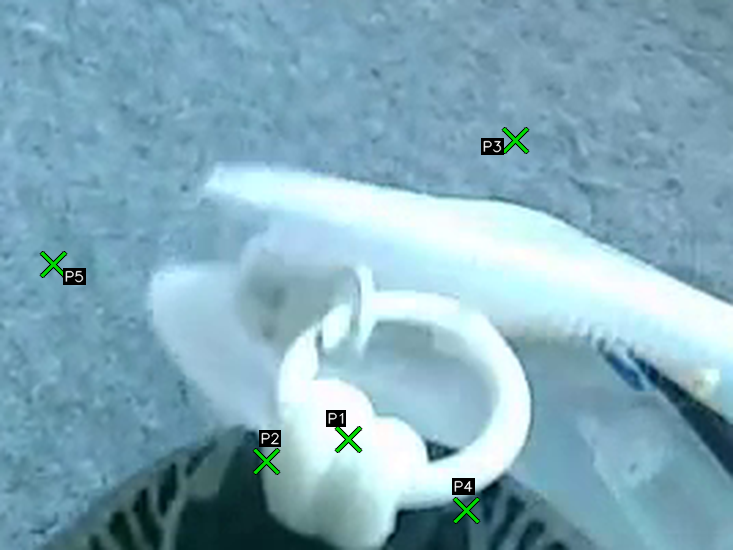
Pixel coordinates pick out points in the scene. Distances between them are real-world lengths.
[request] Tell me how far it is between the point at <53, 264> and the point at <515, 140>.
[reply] roughly 134 millimeters
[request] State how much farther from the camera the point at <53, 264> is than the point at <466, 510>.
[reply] roughly 207 millimeters
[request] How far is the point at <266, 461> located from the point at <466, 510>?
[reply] roughly 19 millimeters
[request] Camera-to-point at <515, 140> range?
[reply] roughly 356 millimeters
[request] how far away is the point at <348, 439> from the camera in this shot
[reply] roughly 111 millimeters
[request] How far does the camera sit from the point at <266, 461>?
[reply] roughly 116 millimeters
